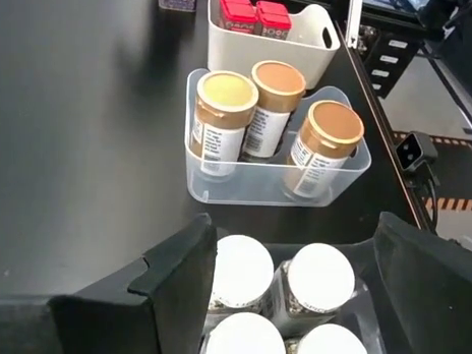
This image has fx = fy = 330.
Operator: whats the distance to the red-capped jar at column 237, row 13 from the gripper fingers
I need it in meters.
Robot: 0.439
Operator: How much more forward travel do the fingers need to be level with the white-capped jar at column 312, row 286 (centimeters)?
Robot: 8.5
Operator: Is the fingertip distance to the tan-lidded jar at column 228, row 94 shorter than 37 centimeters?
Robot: yep
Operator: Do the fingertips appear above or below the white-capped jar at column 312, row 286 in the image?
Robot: above
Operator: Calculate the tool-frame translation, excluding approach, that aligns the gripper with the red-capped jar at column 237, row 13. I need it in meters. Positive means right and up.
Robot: -0.050, 0.111
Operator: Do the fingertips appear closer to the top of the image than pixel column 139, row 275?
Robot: yep
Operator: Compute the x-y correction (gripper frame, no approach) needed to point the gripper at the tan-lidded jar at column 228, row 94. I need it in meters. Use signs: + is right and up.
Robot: -0.045, 0.021
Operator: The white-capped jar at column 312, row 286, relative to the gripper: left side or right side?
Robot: right
